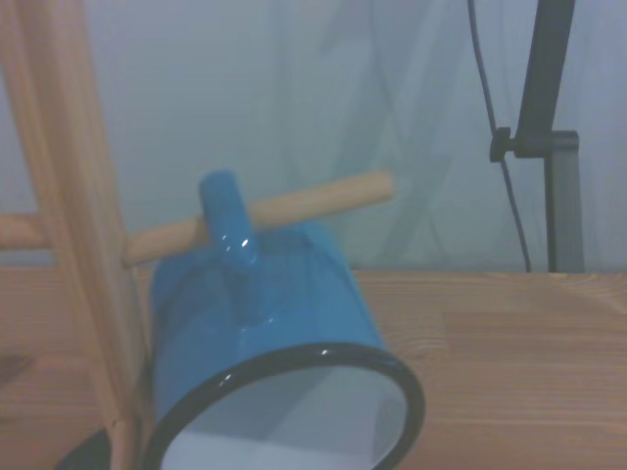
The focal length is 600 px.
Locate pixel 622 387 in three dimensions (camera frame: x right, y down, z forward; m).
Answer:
(0.200, 0.096, 0.392)

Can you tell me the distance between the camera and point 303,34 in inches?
24.75

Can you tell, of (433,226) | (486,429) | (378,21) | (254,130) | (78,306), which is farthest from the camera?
(433,226)

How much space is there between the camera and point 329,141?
2.330ft

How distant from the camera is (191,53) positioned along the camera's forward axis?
2.112ft

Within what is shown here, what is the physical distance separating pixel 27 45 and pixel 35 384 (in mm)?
313

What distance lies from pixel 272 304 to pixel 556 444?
0.863 ft

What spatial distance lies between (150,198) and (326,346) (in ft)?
2.10

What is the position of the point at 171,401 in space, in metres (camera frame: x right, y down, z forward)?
(-0.040, 0.047, 0.173)

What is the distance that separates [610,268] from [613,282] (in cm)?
41.8

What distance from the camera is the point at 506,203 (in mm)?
767

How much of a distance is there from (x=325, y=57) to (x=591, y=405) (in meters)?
0.43

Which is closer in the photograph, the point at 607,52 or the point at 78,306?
the point at 78,306

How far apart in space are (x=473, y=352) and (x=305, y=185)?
38.8 cm

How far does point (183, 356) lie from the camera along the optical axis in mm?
180

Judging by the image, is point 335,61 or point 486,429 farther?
point 335,61

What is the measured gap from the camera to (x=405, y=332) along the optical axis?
422 millimetres

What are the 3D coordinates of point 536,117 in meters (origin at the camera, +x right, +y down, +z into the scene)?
(0.196, -0.105, 0.531)

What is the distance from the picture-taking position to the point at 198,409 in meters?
0.17

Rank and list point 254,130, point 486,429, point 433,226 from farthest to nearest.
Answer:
point 433,226 > point 254,130 > point 486,429

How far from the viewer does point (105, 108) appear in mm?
687

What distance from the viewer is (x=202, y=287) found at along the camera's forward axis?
19.0cm

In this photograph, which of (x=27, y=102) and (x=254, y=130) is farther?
(x=254, y=130)
